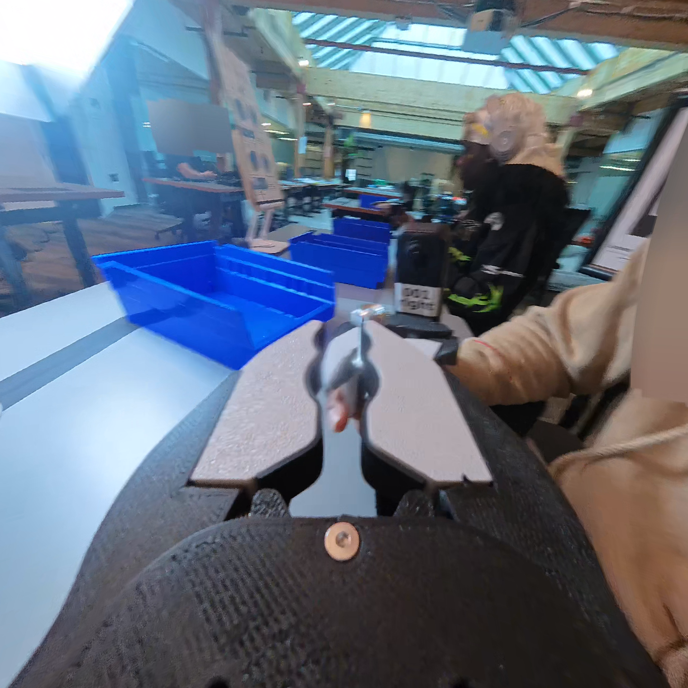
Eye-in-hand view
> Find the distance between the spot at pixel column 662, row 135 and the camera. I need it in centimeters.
49.6 centimeters
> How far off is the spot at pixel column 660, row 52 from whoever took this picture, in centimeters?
405.0 centimeters
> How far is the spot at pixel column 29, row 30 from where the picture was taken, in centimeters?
38.4 centimeters
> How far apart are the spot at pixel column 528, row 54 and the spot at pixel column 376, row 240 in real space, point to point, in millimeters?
6321 millimeters
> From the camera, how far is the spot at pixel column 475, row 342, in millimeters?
346 millimeters
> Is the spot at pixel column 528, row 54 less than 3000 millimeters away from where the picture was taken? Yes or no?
no
